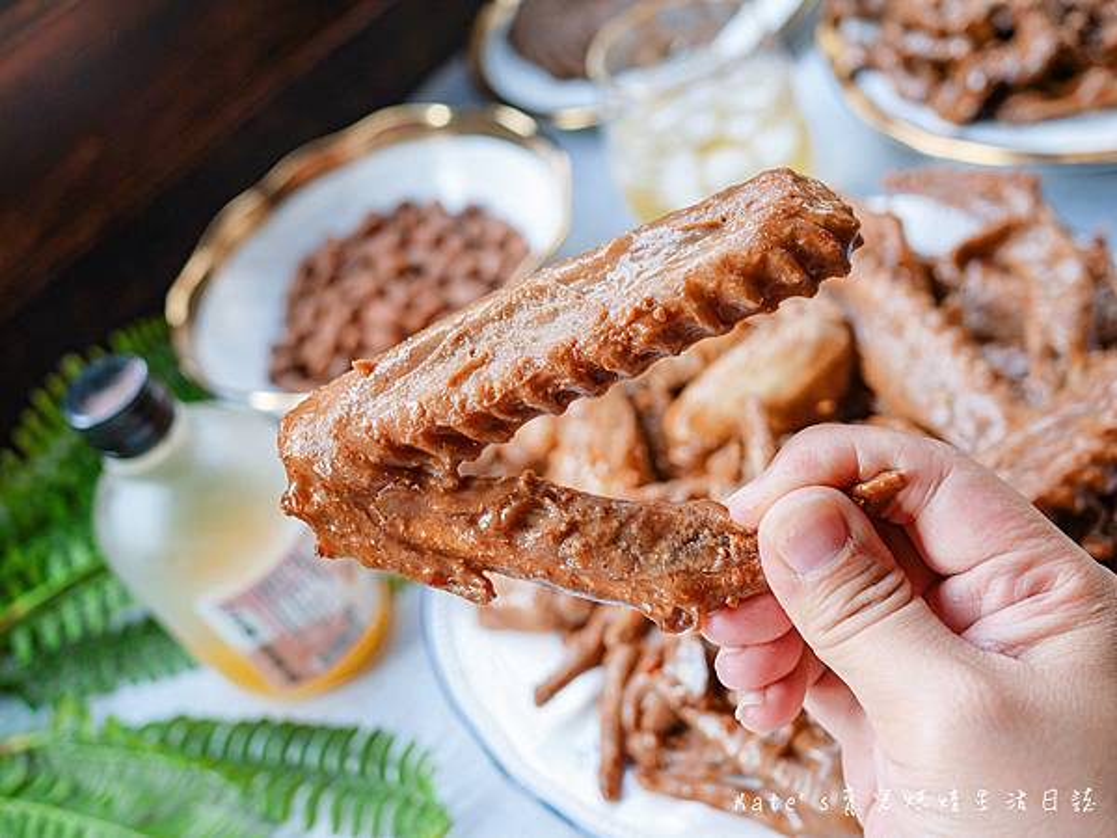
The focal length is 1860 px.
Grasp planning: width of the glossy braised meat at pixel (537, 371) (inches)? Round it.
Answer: 3 inches.
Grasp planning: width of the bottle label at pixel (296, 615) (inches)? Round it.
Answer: 2 inches.
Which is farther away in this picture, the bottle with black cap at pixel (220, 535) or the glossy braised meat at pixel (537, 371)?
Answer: The bottle with black cap.
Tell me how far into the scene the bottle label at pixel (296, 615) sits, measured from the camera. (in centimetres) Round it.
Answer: 57 centimetres.
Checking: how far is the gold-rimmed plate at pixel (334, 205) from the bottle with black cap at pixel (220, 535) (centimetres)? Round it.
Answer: 22 centimetres.
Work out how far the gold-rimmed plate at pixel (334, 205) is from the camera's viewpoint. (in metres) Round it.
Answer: 0.75 metres.
